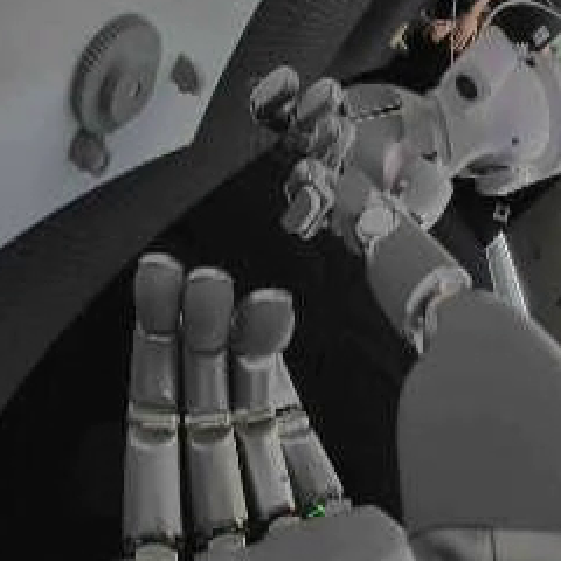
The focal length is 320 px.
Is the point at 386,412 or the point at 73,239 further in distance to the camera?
the point at 386,412

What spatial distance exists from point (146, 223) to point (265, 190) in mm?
996

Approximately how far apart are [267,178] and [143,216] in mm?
1066

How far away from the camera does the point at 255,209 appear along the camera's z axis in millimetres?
1228

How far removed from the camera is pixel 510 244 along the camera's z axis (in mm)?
2668

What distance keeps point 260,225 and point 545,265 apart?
256.3 centimetres

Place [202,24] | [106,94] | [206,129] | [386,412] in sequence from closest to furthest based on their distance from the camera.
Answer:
[106,94] < [202,24] < [206,129] < [386,412]

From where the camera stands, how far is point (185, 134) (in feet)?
1.036

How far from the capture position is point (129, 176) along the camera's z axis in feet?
0.895

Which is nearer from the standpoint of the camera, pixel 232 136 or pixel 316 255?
pixel 232 136

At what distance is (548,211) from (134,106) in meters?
3.447

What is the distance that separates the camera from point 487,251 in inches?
116.67

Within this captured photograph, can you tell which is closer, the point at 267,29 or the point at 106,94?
the point at 106,94

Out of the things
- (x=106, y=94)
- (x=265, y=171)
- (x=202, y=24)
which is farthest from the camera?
(x=265, y=171)

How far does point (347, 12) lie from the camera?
472mm

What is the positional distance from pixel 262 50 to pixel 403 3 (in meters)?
1.027

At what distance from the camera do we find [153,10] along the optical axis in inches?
6.39

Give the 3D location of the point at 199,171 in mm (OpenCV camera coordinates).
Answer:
(-111, -117, 421)

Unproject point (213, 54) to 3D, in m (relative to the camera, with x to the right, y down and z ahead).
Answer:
(-0.065, -0.159, 0.260)

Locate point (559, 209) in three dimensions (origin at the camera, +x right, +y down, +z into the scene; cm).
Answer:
(257.4, -64.4, 218.8)

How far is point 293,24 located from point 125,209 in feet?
0.851

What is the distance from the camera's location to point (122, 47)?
0.149m

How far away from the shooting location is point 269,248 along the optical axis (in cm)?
116.6
